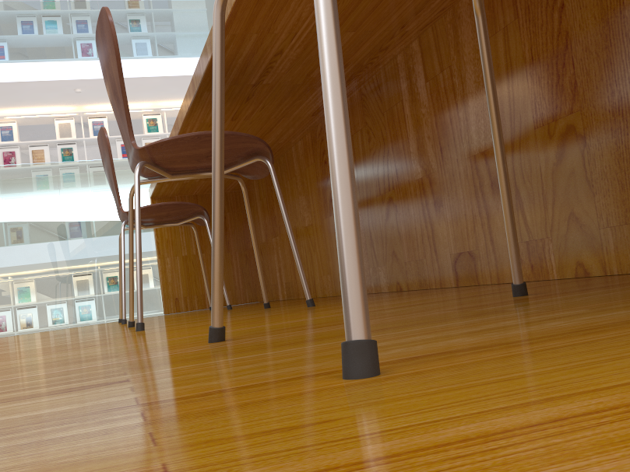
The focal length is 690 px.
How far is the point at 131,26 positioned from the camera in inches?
326

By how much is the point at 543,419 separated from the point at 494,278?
1200 millimetres

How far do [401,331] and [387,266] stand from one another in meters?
1.31

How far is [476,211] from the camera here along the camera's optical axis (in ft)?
4.55

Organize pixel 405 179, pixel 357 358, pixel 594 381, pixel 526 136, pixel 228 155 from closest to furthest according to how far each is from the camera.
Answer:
1. pixel 594 381
2. pixel 357 358
3. pixel 526 136
4. pixel 228 155
5. pixel 405 179

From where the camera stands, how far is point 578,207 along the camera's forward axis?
1.10 m

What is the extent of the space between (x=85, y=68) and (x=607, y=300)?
8.18 m

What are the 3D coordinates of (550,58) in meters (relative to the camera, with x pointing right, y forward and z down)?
(0.38, 1.13, -0.29)

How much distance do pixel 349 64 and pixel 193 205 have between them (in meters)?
0.97

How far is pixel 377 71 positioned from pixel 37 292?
2.05 m

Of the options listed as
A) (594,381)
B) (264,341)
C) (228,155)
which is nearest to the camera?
(594,381)

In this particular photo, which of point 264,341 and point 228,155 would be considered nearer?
point 264,341

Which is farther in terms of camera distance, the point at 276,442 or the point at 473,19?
the point at 473,19

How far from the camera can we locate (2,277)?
304cm

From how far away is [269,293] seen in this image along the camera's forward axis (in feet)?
10.2

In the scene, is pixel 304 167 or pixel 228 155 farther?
pixel 304 167

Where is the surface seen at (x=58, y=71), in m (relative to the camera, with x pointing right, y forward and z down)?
(-2.93, 7.87, -1.88)

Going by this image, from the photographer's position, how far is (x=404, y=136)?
1657mm

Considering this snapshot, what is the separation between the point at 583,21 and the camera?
1.05 meters

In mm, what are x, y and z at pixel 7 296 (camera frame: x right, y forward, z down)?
(-1364, 3032, 269)

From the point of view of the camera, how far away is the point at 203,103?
71.7 inches

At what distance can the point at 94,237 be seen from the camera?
10.5ft

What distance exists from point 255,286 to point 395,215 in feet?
5.62
